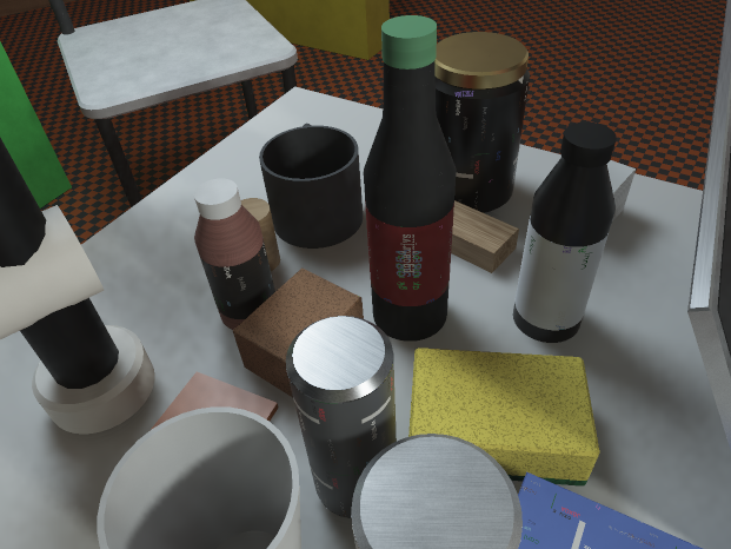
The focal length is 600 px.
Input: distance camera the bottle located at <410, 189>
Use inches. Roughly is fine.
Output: 14 in
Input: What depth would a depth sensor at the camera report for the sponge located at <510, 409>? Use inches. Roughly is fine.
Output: 15 in
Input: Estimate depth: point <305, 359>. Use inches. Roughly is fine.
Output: 11 in
